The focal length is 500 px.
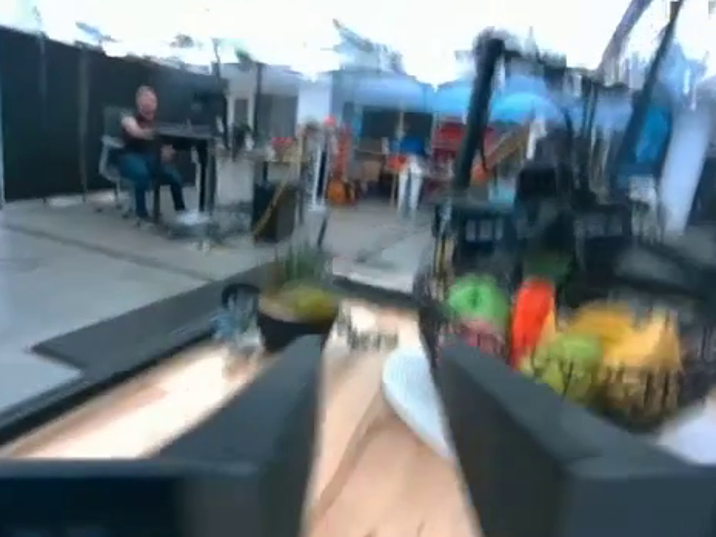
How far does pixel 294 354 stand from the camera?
0.094 meters

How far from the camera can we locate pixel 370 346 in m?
0.614

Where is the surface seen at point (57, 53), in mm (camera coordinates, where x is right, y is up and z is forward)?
(-2468, 1770, 3963)

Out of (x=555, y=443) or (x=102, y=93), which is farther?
(x=102, y=93)

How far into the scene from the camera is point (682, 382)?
1.386 ft

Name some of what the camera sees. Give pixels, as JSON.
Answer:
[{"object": "basket", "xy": [564, 359]}]

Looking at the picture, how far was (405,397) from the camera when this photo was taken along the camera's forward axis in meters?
0.499

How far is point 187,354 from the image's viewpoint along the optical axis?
1.774 feet

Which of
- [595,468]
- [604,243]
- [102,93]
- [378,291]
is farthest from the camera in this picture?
[102,93]

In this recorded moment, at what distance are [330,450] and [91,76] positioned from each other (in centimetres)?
471.9

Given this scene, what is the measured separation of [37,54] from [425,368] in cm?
464.0

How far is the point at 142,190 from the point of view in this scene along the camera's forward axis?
13.615ft

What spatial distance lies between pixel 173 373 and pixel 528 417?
490 mm

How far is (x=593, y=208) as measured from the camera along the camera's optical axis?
0.583m

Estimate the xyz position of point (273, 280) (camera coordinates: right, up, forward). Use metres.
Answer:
(-0.105, -0.015, 0.609)

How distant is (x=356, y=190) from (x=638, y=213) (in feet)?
13.991

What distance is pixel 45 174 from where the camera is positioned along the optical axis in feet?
13.532

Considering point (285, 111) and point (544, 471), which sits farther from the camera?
point (285, 111)
